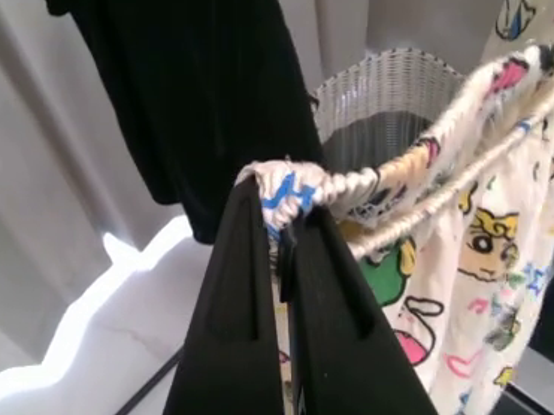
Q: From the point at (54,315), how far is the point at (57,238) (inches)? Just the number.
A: 7.6
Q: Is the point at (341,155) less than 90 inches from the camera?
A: Yes.
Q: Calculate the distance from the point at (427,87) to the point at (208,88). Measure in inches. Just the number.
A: 25.5
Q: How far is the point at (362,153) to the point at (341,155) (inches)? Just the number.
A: 2.5
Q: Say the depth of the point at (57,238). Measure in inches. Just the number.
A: 36.8
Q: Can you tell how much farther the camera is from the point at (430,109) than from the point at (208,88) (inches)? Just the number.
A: 20.1
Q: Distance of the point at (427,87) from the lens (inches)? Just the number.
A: 41.9
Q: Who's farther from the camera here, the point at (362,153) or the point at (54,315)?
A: point at (362,153)
